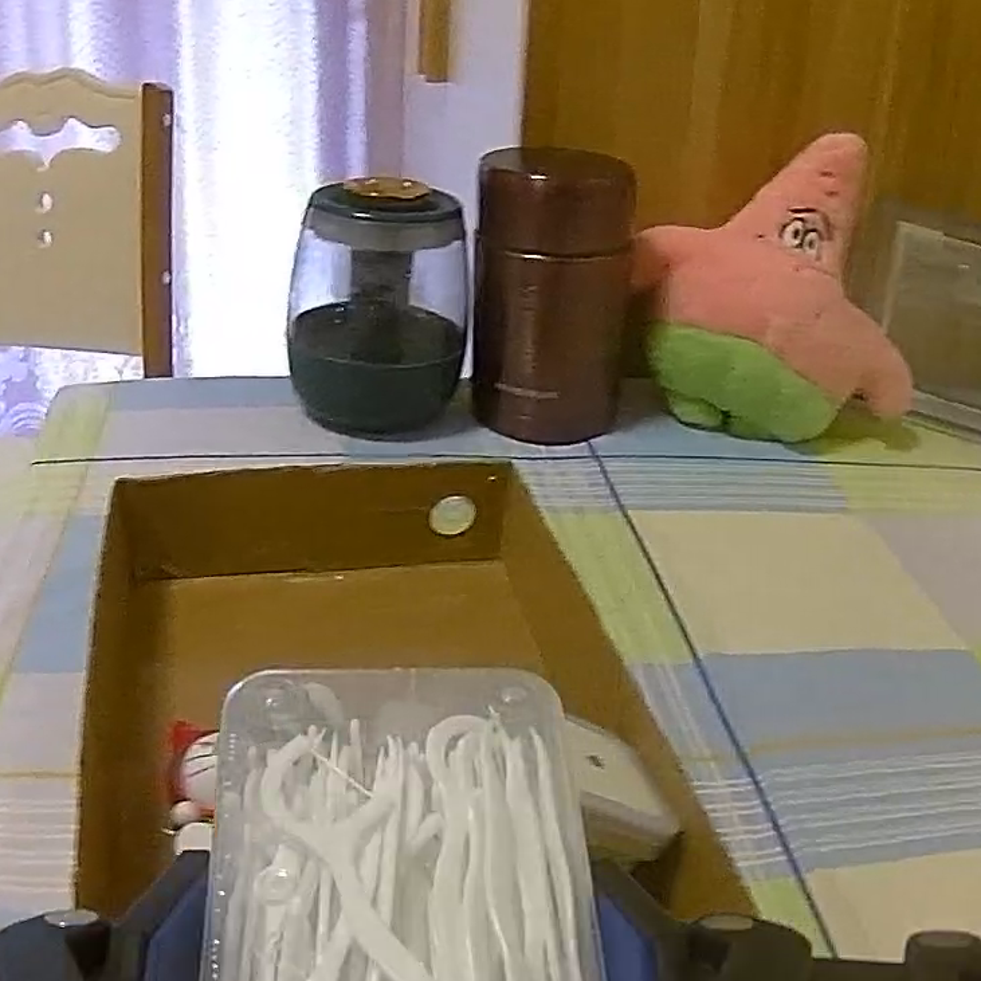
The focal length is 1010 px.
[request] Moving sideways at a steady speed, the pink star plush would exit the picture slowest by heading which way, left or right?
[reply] left
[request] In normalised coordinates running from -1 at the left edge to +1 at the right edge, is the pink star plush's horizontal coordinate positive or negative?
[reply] positive
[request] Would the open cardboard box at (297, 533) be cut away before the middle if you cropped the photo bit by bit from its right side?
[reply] no
